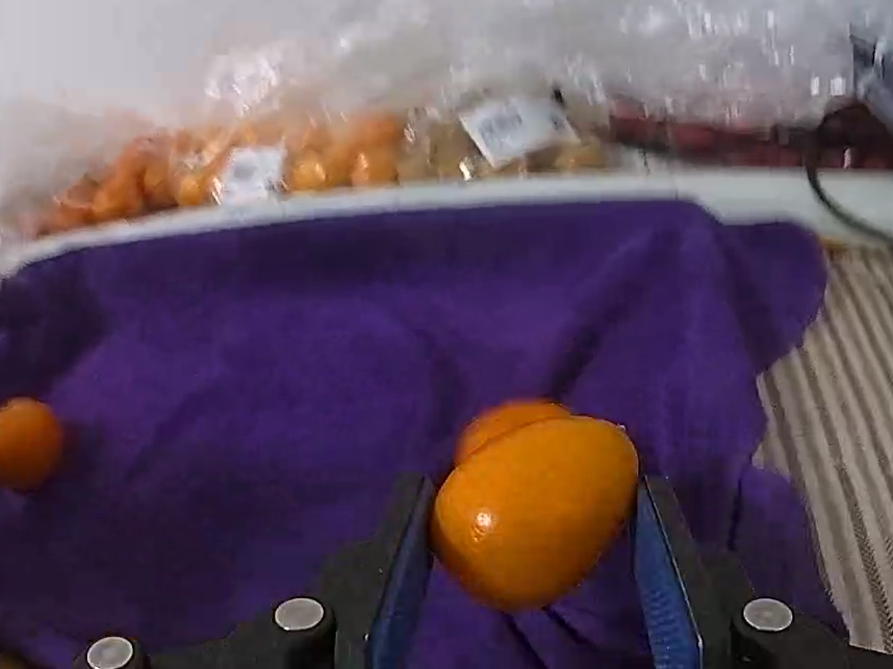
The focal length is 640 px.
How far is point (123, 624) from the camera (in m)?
0.161
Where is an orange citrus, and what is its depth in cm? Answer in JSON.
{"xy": [534, 523], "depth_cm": 10.1}
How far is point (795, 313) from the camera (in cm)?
22.8
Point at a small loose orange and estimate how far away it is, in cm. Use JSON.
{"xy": [19, 442], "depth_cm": 19.3}
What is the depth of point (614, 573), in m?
0.159
